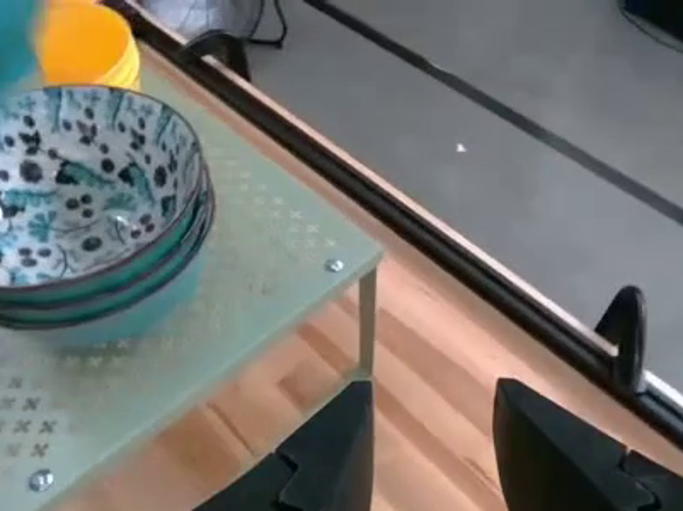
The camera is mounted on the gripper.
The camera is separated from the top patterned bowl at (38, 206) by 26 centimeters.
From the hand's current position, the yellow bowl at (87, 48) is to the left.
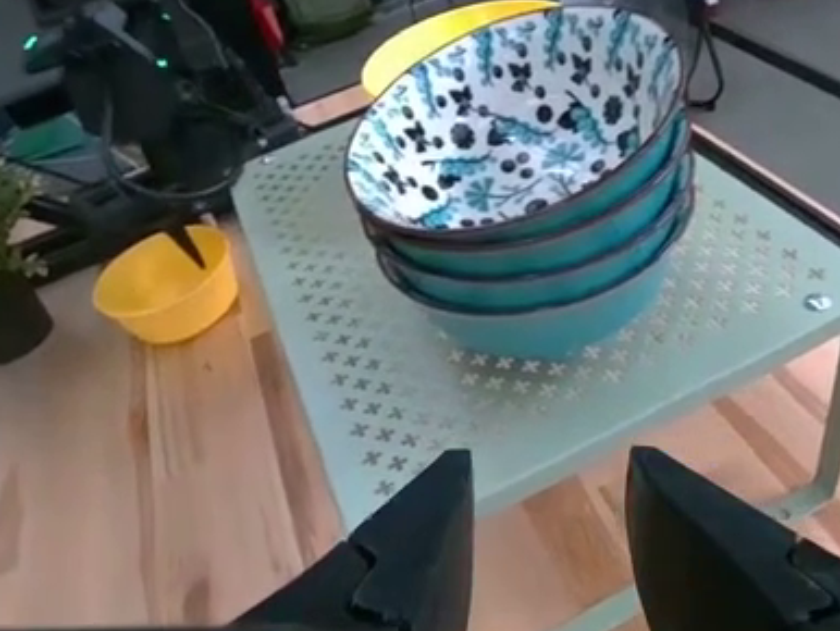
The camera is separated from the top patterned bowl at (508, 138) by 29 centimeters.
From the hand's current position, the yellow bowl at (401, 42) is to the left.
